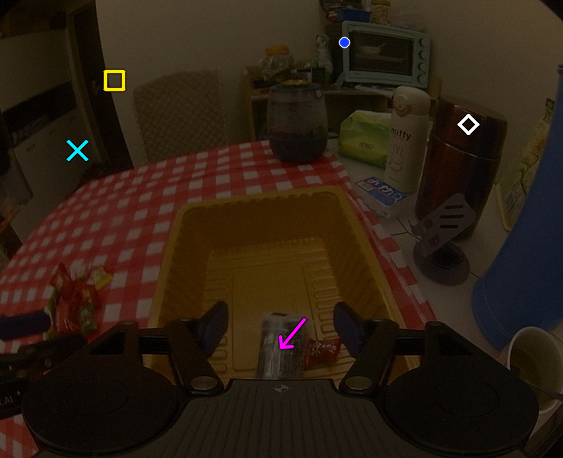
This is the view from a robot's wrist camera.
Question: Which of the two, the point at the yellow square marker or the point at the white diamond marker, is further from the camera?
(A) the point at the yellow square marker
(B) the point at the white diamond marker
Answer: A

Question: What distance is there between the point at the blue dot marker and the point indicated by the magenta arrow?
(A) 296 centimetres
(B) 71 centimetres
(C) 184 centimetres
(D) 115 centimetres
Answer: D

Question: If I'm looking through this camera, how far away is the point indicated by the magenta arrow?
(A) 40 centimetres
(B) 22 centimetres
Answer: B

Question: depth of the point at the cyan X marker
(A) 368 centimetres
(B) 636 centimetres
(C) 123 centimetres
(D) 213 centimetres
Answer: D

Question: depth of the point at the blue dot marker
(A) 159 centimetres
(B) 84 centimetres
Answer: B

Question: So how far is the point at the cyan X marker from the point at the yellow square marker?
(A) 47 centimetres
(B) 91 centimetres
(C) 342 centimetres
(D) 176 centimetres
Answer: D

